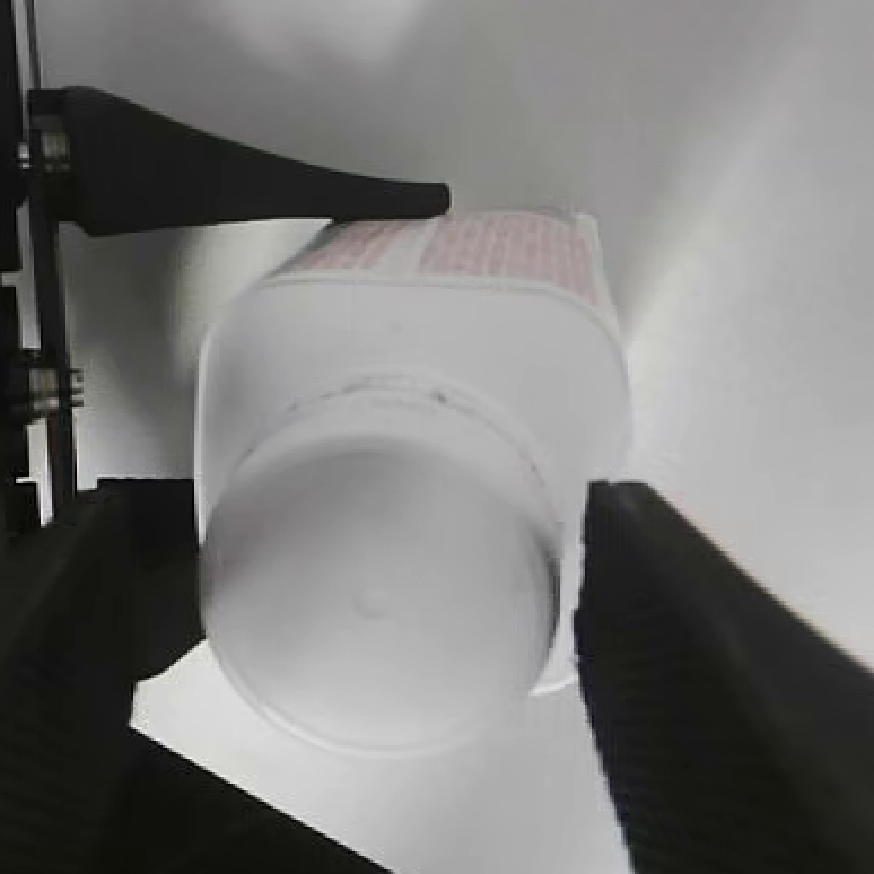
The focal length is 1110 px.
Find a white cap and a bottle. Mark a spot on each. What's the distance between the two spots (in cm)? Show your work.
White cap: pixel (378, 592), depth ≈ 11.8 cm
Bottle: pixel (414, 409), depth ≈ 12.1 cm
Offset across the image ≈ 2.0 cm
Depth offset = 12.1 - 11.8 = 0.3 cm
Distance = √(offset across the image² + depth offset²) = √(2.0² + 0.3²) = 2.0 cm
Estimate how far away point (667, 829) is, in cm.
9.4
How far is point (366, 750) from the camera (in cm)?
12.2
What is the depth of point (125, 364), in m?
0.254
